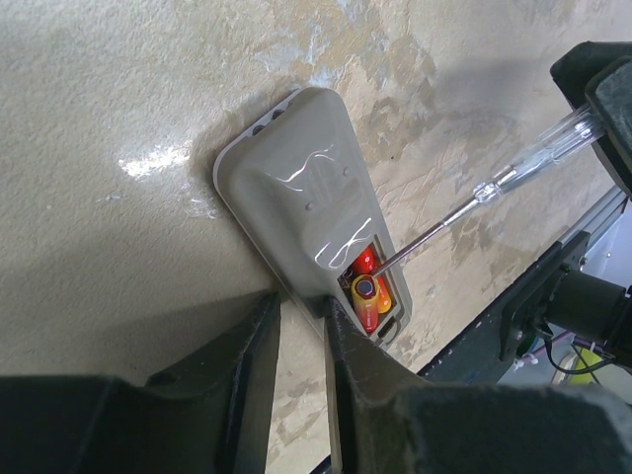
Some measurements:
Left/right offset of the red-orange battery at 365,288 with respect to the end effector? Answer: Right 1.0 inches.
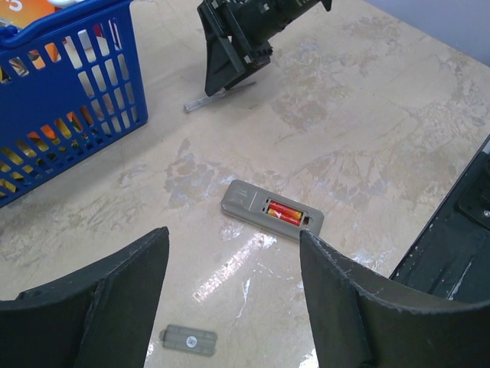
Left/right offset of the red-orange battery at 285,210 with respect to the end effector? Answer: Right 2.1 inches.
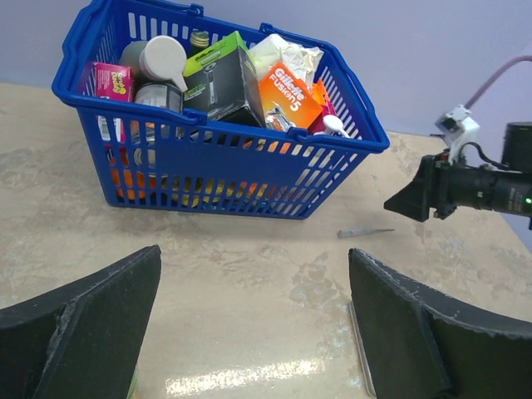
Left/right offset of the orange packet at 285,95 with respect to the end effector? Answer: Right 1.3 inches.
